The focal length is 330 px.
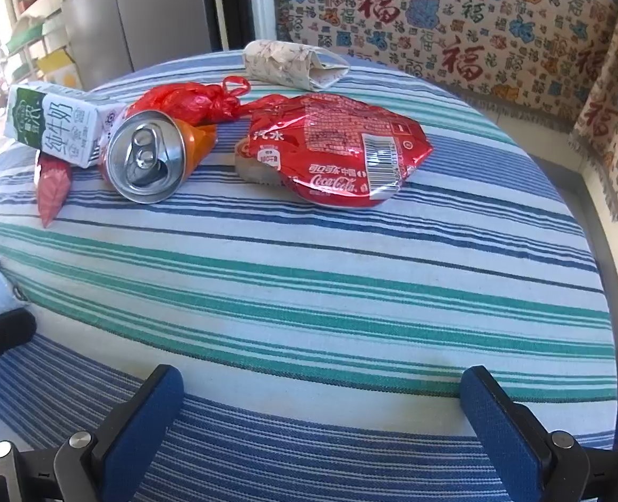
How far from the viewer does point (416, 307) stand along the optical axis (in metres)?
0.128

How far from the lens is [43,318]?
0.128m

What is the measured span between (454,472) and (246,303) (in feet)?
0.339

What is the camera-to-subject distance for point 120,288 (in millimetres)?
139

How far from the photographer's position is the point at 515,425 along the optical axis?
64 millimetres

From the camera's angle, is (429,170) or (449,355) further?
(429,170)

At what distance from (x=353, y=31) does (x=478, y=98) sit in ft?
1.317

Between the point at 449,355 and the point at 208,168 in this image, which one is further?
the point at 208,168

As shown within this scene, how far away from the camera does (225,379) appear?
11.1 centimetres

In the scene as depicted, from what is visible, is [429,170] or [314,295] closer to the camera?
[314,295]

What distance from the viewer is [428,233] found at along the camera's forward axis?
155mm

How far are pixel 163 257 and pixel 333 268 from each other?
8.2 cm

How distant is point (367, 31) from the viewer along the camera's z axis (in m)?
0.758

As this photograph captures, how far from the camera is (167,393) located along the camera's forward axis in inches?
3.69

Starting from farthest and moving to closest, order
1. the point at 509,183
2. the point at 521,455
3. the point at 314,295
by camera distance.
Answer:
the point at 509,183 → the point at 314,295 → the point at 521,455

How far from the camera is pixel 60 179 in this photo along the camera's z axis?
0.549 ft

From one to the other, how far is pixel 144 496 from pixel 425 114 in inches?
11.71

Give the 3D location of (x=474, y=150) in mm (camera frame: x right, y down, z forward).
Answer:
(118, -74, 207)

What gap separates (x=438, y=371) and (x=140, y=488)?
0.391 ft

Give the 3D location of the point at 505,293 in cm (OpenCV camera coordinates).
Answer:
(9.0, 1.8, 13.0)

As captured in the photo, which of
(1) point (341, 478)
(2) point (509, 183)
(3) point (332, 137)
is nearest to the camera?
(1) point (341, 478)

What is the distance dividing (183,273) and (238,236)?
32 millimetres

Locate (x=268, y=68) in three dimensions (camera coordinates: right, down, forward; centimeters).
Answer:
(-3.8, -16.7, 26.5)
